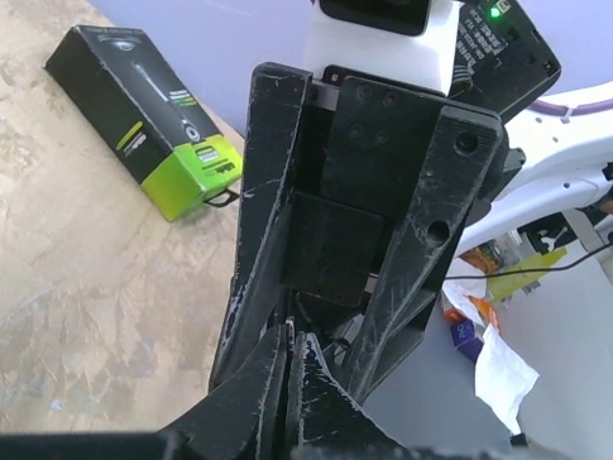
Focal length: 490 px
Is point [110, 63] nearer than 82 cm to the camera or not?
Yes
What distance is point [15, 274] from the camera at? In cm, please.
I'd estimate 32.9 cm.
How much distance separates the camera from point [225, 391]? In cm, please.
Roughly 9.5 cm from the viewpoint.
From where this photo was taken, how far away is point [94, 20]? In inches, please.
22.4 in, roughly.
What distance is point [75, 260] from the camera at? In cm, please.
Close to 37.0 cm.
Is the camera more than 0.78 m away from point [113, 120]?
No
